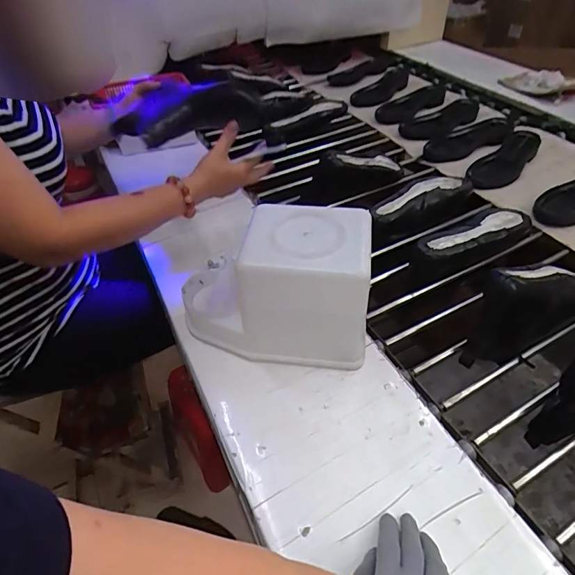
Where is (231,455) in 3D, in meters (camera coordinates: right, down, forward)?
(-0.062, 0.187, 0.476)

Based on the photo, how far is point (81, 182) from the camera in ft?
4.259

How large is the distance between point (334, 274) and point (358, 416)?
17.8 cm

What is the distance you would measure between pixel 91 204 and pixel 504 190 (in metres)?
0.815

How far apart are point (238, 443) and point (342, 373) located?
15.5cm

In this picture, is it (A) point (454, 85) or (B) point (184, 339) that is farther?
(A) point (454, 85)

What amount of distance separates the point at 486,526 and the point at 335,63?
170.8cm

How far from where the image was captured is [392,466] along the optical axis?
0.459 m

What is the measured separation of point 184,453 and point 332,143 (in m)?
1.019

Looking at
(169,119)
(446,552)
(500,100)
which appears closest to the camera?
(446,552)

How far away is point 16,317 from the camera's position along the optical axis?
0.654m

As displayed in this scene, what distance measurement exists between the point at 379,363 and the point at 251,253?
0.225 metres

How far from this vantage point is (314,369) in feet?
1.809

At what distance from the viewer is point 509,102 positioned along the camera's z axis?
1.262 metres

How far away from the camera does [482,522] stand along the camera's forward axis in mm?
420

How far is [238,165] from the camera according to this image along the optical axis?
0.641 meters

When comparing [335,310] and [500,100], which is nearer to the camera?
[335,310]

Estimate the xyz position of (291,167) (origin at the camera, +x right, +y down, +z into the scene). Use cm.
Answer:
(1.0, -30.1, 107.1)

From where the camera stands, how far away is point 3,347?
2.150 ft

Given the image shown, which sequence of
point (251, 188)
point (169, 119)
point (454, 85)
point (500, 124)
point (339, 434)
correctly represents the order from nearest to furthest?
1. point (339, 434)
2. point (169, 119)
3. point (251, 188)
4. point (500, 124)
5. point (454, 85)

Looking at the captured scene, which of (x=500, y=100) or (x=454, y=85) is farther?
(x=454, y=85)

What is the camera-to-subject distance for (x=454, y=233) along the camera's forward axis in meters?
0.720

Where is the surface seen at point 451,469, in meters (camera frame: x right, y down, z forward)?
(0.176, 0.195, 0.458)
